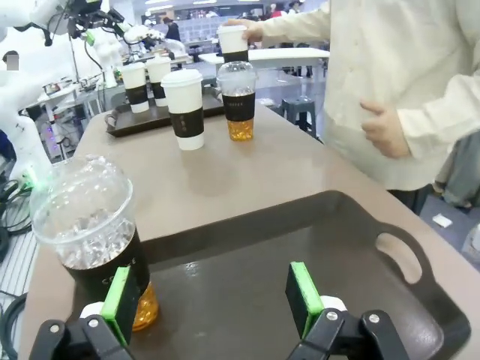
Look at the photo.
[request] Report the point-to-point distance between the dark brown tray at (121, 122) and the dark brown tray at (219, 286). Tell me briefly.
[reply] Around 705 mm, point to point.
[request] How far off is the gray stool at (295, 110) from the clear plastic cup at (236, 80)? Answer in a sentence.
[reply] I get 2015 mm.
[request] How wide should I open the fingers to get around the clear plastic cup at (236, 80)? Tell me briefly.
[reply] Somewhere near 69 mm.
